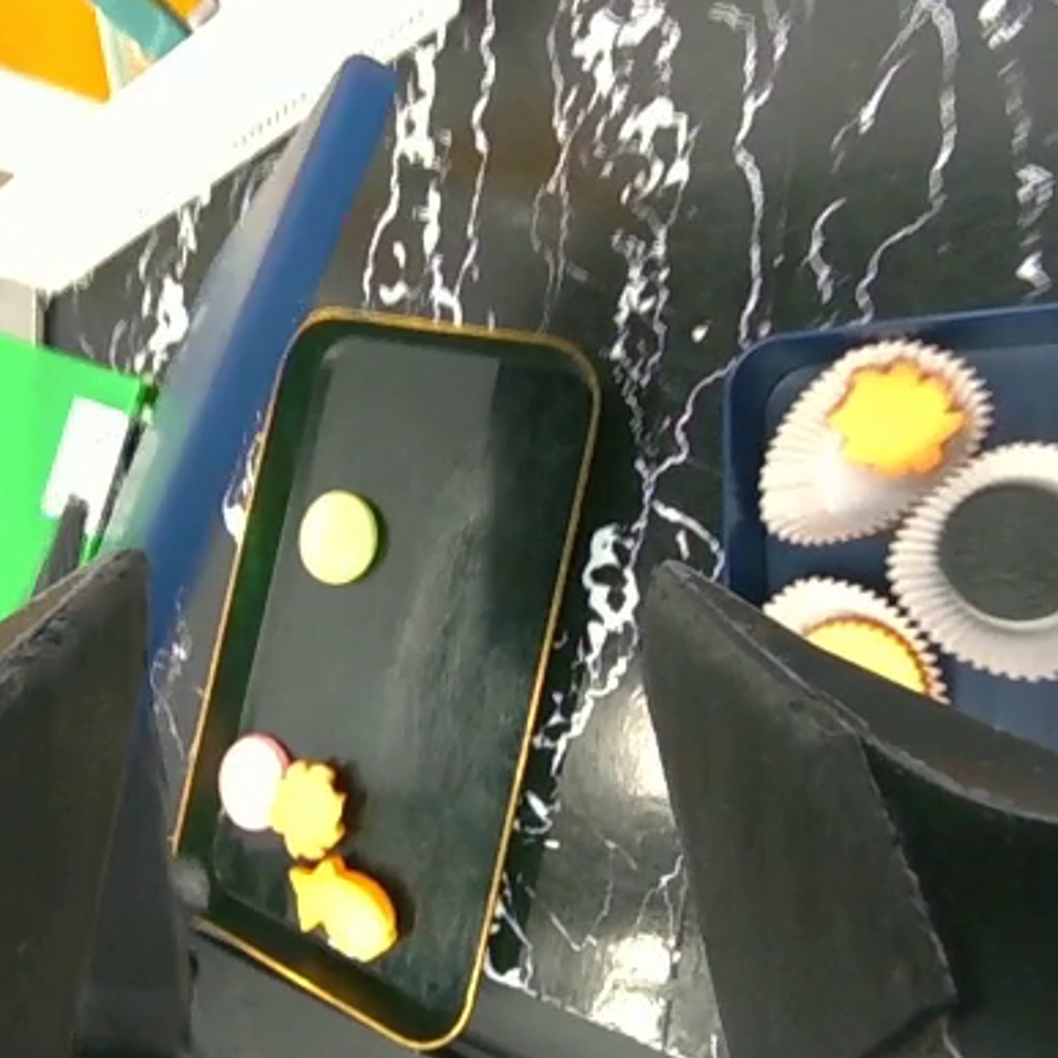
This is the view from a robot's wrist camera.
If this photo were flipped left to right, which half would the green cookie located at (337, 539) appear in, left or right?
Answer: right
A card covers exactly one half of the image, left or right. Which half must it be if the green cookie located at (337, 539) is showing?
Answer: right
